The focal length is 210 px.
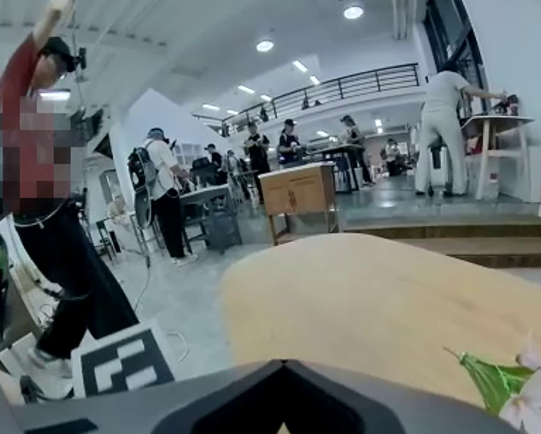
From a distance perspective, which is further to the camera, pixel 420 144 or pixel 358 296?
pixel 420 144

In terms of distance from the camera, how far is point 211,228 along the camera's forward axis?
2.744m

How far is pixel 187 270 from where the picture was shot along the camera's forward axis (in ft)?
7.126

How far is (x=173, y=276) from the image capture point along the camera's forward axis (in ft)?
6.872

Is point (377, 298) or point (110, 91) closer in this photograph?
point (377, 298)

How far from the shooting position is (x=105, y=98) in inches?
123.30

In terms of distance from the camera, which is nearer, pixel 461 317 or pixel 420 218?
pixel 461 317

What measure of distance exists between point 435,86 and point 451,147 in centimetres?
70.9

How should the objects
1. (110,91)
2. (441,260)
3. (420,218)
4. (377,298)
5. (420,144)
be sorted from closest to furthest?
(377,298) < (441,260) < (420,218) < (420,144) < (110,91)

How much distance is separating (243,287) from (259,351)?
0.747ft

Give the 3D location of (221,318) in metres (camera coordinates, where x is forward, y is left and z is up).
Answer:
(1.183, 0.305, -0.603)

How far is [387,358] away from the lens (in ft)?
0.682

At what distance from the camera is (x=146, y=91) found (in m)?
3.065

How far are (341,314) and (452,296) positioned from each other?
200 mm

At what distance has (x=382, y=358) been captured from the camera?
211 millimetres

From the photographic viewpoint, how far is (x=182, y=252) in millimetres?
2617

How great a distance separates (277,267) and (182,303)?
47.90 inches

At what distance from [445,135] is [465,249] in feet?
4.815

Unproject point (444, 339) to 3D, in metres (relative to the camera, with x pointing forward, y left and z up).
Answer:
(0.201, -0.228, -0.153)

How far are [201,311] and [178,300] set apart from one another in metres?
0.336

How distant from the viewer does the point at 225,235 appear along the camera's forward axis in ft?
8.931

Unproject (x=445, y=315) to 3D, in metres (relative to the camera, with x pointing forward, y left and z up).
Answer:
(0.241, -0.263, -0.140)

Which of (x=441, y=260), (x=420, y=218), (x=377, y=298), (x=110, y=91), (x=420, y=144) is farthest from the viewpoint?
(x=110, y=91)
